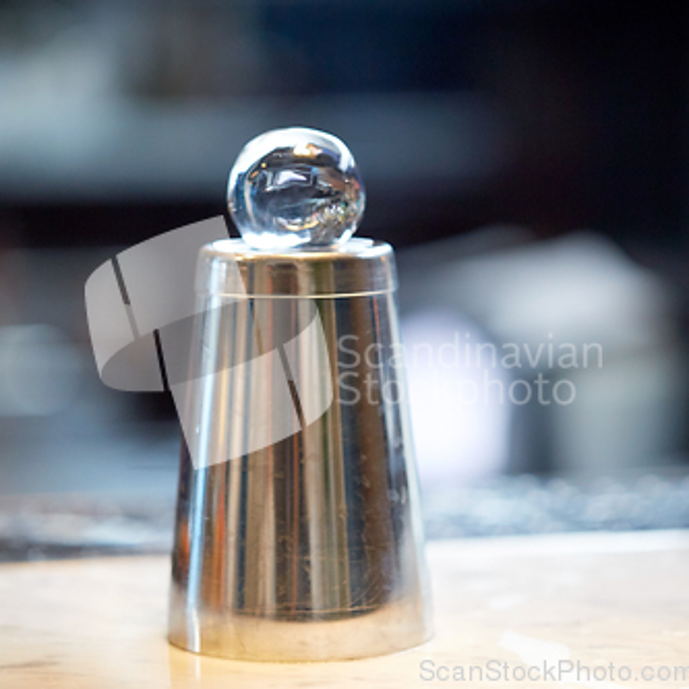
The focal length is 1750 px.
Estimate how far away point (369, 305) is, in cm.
62.3
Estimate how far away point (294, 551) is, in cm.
61.3
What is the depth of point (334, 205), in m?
0.621
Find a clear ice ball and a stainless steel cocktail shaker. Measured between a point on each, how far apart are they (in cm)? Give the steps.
Clear ice ball: at (296, 191), depth ~ 61.7 cm
Stainless steel cocktail shaker: at (298, 427), depth ~ 61.6 cm
Gap in the image plane ~ 8.3 cm
Depth gap = 61.7 - 61.6 = 0.1 cm
Distance = sqrt(gap in the image plane**2 + depth gap**2) = sqrt(8.3**2 + 0.1**2) = 8.3 cm
